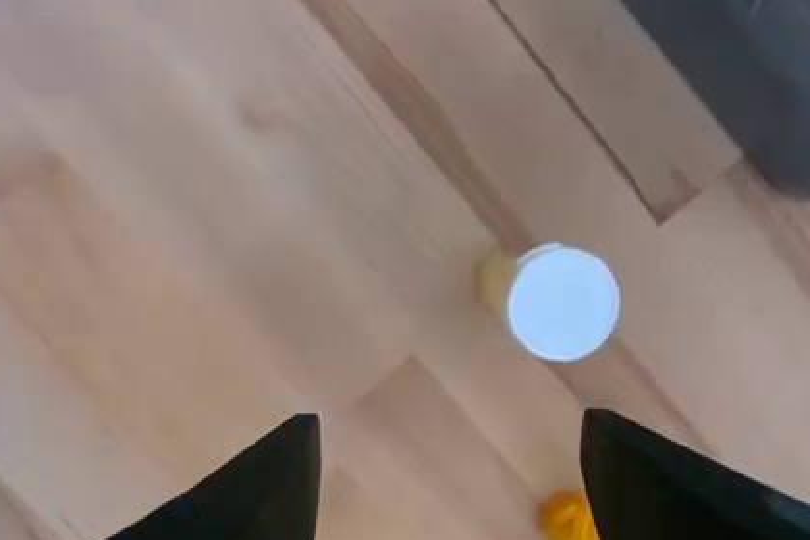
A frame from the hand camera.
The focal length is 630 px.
how far ahead of the gripper tips is the small white-capped amber plastic bottle located at x=564, y=303 along its axis
Report lengths in cm. Reply in plain English.
Moving straight along its axis, the tool tip reaches the level of the small white-capped amber plastic bottle located at x=564, y=303 after 4 cm.
Relative to the gripper, is the small white-capped amber plastic bottle located at x=564, y=303 on the left? True or false?
False.
